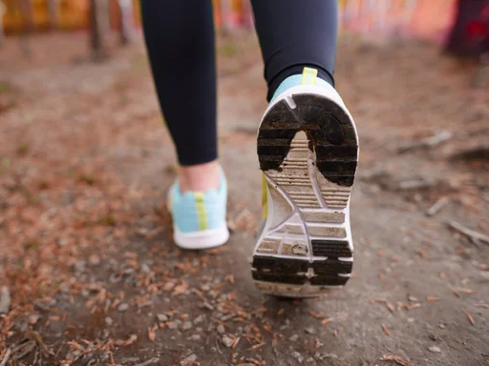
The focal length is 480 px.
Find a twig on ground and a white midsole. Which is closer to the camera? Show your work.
Twig on ground: at (427, 141), depth ≈ 102.1 cm
White midsole: at (201, 238), depth ≈ 68.4 cm
Comparison: 68.4 < 102.1
Closer: white midsole
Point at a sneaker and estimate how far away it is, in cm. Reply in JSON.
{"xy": [306, 190], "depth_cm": 49.3}
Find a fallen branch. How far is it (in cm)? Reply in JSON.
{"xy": [474, 234], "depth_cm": 69.5}
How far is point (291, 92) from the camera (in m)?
0.460
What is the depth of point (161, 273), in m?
0.663
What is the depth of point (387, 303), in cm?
58.4
